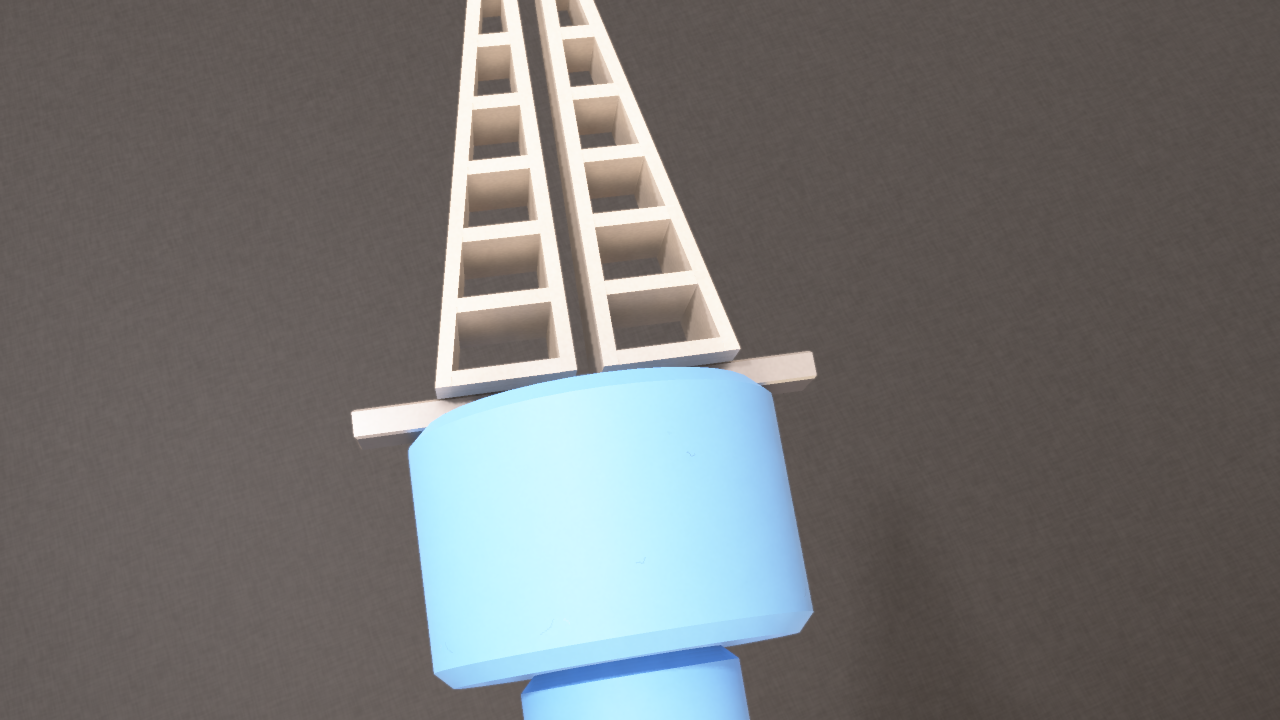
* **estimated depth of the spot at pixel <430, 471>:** 24.1 cm.
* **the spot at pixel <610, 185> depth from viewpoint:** 28.4 cm.
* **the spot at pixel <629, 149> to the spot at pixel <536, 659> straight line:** 10.9 cm.
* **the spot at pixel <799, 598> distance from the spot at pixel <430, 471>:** 7.3 cm.
